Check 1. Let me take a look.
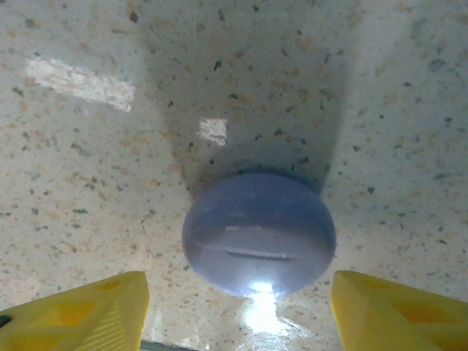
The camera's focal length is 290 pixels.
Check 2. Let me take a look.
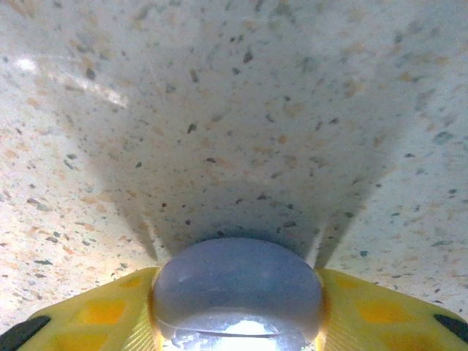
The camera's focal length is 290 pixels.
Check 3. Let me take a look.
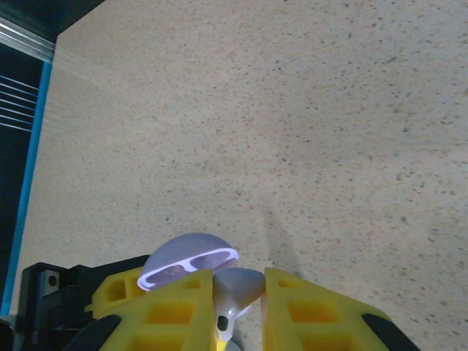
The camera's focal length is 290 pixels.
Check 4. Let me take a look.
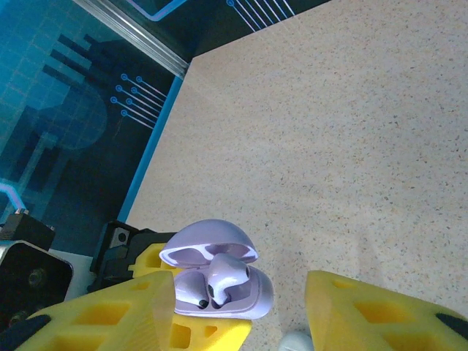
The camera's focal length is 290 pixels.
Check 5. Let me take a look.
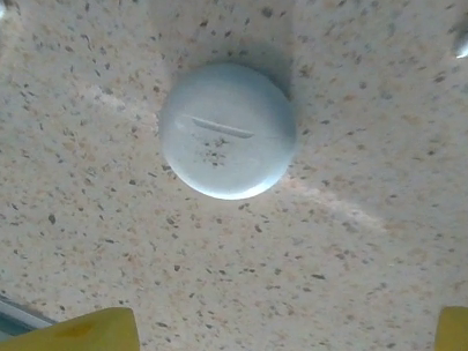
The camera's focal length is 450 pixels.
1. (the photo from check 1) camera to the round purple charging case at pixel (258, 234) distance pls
7.9 cm.
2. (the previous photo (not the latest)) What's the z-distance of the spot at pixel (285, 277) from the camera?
37.1 cm.
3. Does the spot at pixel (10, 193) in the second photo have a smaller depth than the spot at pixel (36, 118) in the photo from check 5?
Yes.
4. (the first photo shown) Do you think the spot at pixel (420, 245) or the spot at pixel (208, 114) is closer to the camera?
The spot at pixel (208, 114).
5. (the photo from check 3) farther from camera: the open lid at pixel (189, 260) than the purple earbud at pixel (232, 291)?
Yes.
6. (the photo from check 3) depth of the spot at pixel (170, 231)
34.7 cm.
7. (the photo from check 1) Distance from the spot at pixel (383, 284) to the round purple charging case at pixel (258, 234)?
3.6 cm.
